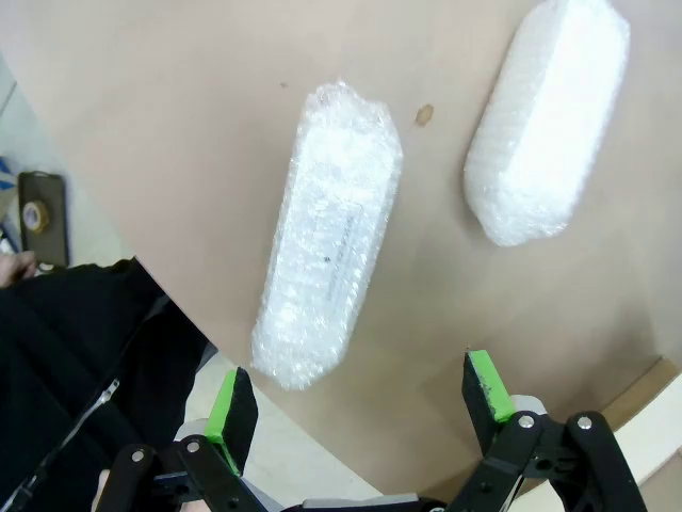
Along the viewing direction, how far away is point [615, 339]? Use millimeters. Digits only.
301
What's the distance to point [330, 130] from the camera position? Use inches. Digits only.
7.2
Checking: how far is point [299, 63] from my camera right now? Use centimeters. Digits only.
24.1
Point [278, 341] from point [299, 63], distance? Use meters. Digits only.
0.184
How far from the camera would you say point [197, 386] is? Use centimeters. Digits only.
138.7
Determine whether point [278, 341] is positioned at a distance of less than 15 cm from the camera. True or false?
false
